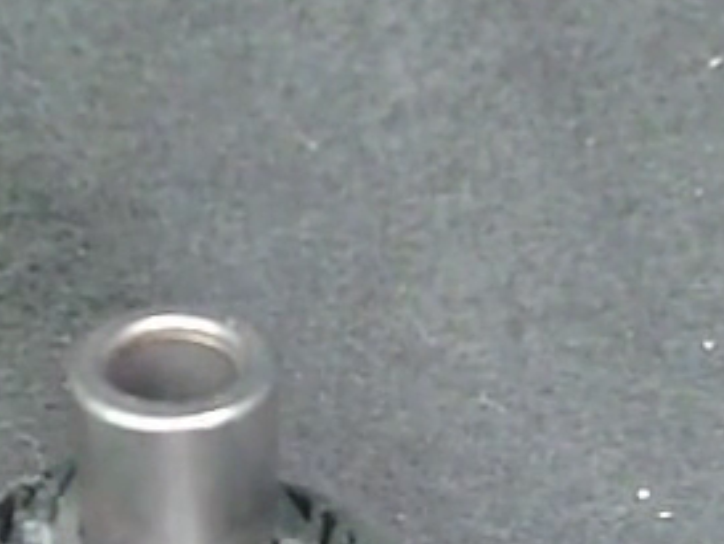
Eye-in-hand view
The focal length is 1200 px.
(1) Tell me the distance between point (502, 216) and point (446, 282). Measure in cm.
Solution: Straight line: 1.0 cm.
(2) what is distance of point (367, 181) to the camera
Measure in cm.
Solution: 13.6 cm.
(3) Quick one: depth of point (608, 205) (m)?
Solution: Approximately 0.140 m.
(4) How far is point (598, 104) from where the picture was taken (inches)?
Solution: It's roughly 5.4 in from the lens.
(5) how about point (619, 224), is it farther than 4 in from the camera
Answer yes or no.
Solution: Yes
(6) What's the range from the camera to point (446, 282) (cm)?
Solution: It's roughly 14.1 cm from the lens.
